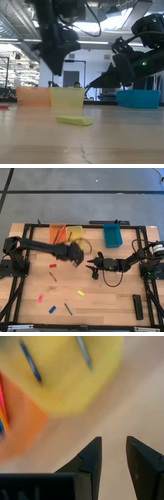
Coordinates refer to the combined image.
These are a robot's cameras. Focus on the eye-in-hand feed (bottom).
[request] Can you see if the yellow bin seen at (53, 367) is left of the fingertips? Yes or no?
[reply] Yes
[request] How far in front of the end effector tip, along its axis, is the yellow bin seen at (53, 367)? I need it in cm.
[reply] 15.4
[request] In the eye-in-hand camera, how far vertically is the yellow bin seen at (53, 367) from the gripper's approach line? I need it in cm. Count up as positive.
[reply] 5.3
